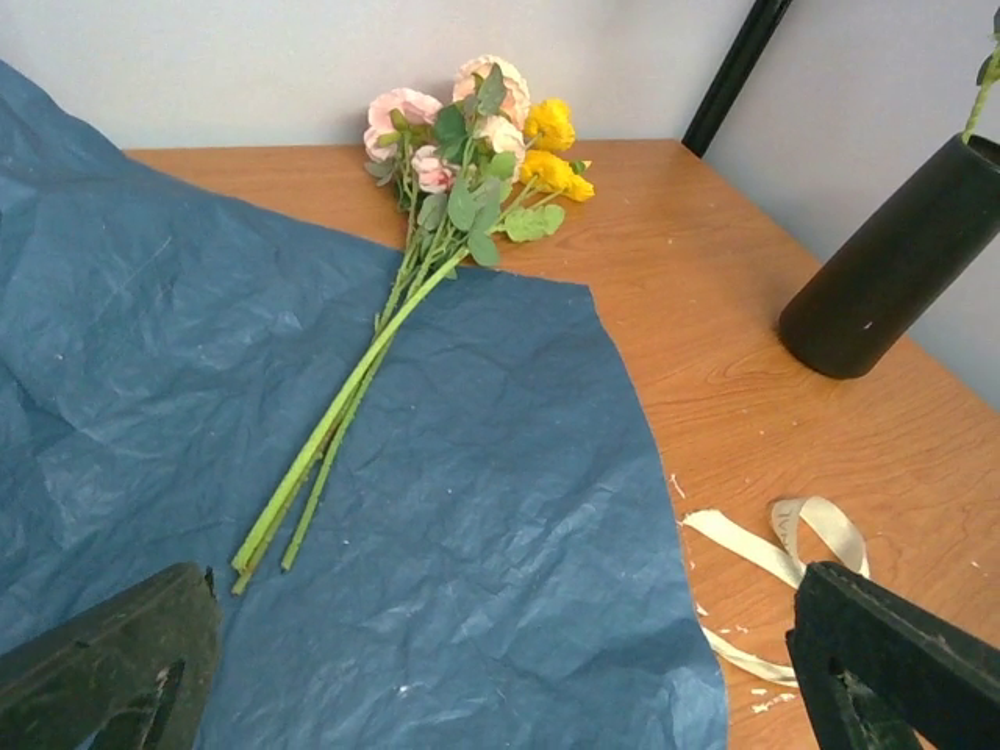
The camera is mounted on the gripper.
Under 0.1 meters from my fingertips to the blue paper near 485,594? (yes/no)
no
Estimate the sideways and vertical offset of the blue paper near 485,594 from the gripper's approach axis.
left: 0.009 meters, then down: 0.181 meters
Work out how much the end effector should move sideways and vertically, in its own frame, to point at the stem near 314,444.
left: 0.111 meters, then down: 0.117 meters
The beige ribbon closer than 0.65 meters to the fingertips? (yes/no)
yes
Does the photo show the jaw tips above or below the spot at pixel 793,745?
above
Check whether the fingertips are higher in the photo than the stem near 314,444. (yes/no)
no
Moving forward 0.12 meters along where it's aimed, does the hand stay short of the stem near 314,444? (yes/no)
yes
